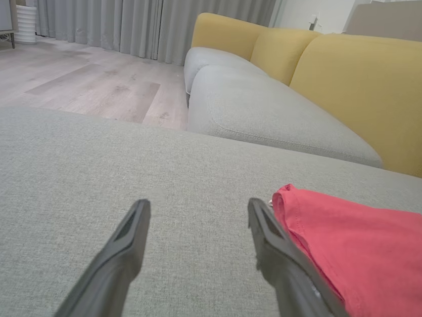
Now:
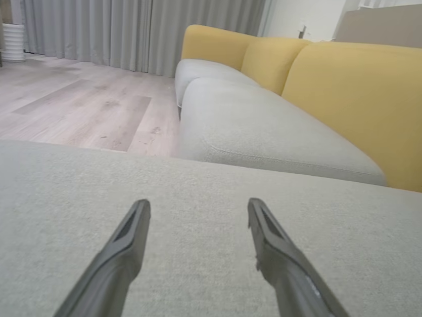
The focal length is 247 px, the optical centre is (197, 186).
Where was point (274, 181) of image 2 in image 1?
[276, 153]
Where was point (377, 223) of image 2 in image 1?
[365, 190]
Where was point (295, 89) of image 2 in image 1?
[302, 80]
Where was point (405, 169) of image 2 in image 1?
[401, 157]
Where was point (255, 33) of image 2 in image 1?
[266, 23]
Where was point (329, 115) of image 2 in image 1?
[334, 105]
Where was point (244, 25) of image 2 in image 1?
[255, 15]
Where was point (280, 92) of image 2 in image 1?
[288, 83]
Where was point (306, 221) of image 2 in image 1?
[301, 182]
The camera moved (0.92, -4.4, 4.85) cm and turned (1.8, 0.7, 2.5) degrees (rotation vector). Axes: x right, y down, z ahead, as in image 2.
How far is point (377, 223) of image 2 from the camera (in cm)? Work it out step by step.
Match in image 1: (365, 190)
Lens distortion: small
With the camera's turn undone = (365, 190) rotated by (-1.8, -0.7, -2.5) degrees = (361, 190)
Disparity in y = 190 − 223 = -33 px
Pixels from centre = 190 − 186 = 4 px
Depth = (focal length × move down − pixels from centre × move ahead) ÷ disparity = (247 × (-4.4) − 4 × 4.85) ÷ (-33) = (-1086.8 − 19.4) ÷ (-33) = -1106.2 ÷ (-33) = 33.5 cm
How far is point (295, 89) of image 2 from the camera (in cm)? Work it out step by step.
Match in image 1: (302, 80)
Lens distortion: small
With the camera's turn undone = (302, 80) rotated by (-1.8, -0.7, -2.5) degrees = (293, 85)
Disparity in y = 85 − 89 = -4 px, too small to triangulate
Estimated depth ≈ 140.6 cm
